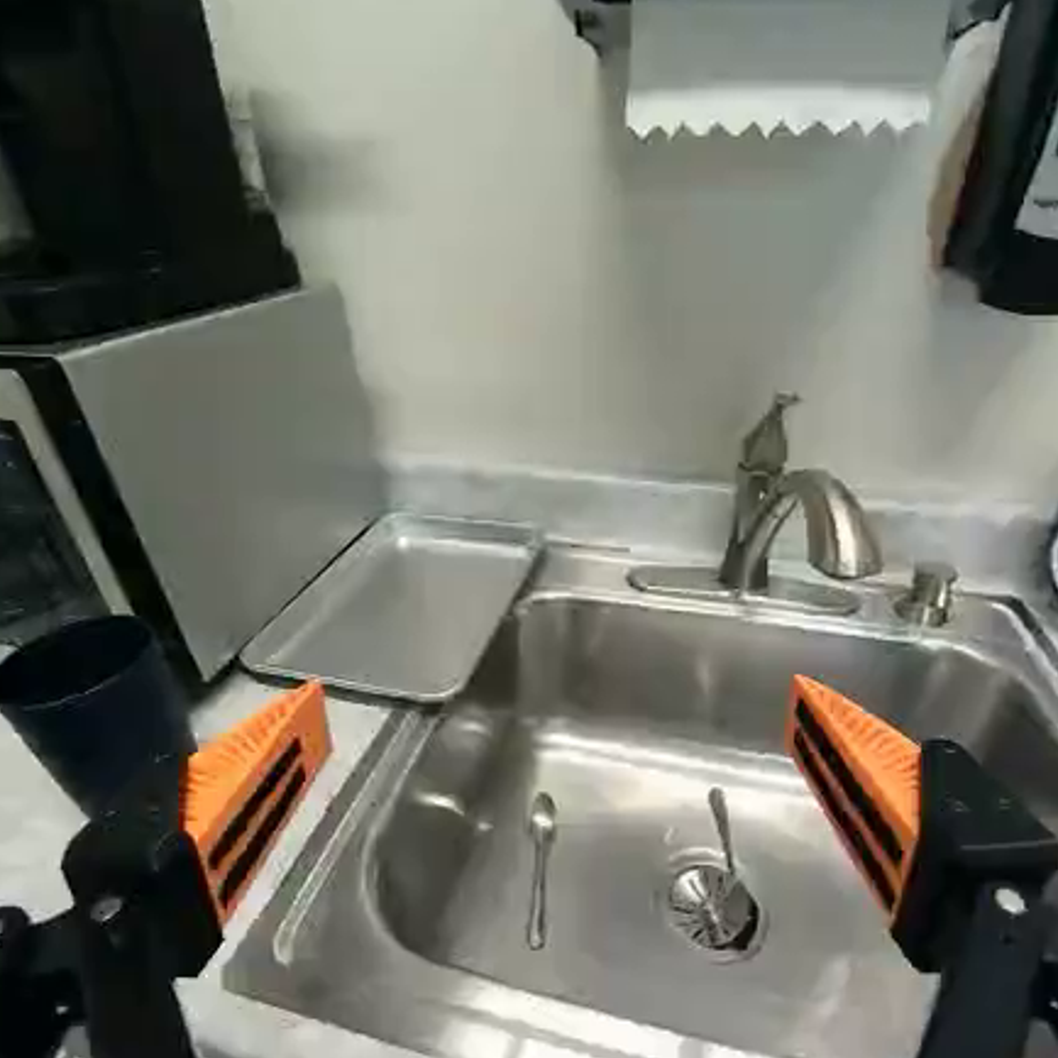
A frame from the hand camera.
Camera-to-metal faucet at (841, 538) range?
16.7 inches
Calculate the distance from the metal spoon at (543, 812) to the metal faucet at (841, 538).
17.5 inches
